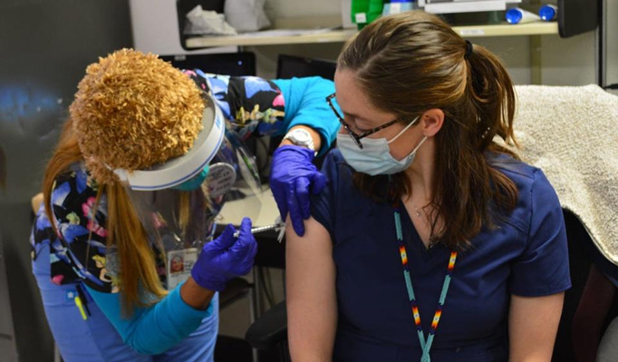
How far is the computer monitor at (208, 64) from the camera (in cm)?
267.8
